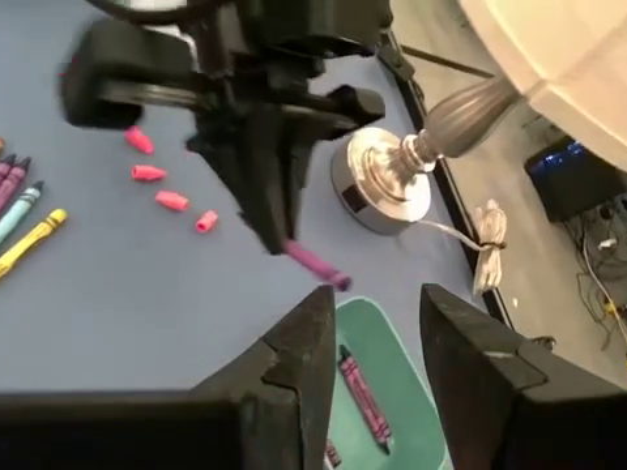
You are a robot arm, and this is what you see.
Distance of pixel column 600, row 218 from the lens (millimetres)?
It's 2993 millimetres away.
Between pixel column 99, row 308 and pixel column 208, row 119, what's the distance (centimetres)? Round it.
Around 17 centimetres.
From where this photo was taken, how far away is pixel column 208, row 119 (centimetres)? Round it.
Close to 22 centimetres.
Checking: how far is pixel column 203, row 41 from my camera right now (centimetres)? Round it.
It's about 22 centimetres away.
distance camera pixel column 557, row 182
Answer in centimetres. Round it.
Roughly 286 centimetres.
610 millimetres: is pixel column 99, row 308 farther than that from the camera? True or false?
False.
